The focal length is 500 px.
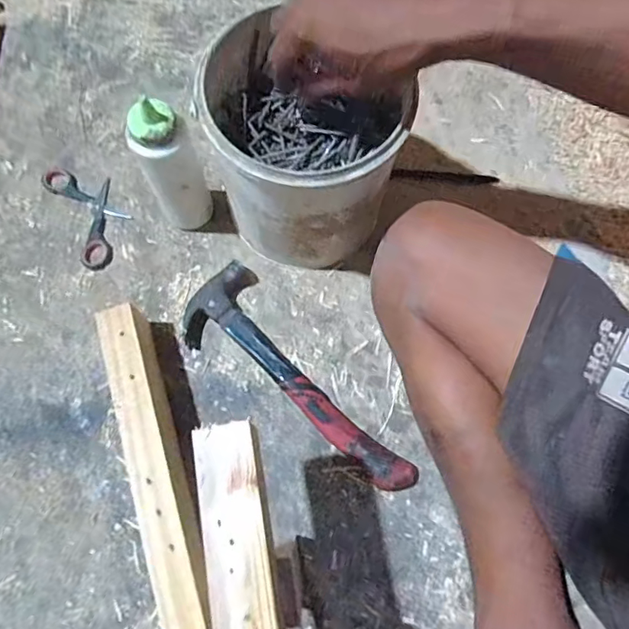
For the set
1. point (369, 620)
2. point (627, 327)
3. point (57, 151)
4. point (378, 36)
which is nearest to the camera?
point (378, 36)

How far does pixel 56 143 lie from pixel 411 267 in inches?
17.93

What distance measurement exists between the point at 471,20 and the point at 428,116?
12.70 inches

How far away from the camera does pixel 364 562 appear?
18.47 inches

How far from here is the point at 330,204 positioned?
1.427ft

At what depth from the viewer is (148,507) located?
16.72 inches

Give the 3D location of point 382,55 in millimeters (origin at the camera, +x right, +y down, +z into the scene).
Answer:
(45, -172, 330)

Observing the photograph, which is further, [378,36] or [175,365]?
[175,365]

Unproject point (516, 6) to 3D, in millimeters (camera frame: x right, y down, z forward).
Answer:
(122, -185, 300)

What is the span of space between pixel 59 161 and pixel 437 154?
1.483 feet

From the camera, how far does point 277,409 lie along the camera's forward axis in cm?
51.3

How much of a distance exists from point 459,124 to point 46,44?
536mm

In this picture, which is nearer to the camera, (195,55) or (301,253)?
(301,253)

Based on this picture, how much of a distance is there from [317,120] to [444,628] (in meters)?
0.474

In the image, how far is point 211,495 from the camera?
0.297m

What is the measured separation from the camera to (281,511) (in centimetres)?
48.1

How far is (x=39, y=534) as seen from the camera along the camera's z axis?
18.60 inches

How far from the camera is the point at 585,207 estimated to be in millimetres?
598

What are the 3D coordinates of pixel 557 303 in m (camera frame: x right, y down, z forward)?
(0.202, -0.009, 0.414)

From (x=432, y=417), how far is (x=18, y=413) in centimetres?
40.9

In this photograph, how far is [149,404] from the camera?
0.454 m

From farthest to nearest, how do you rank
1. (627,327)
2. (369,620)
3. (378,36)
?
1. (369,620)
2. (627,327)
3. (378,36)
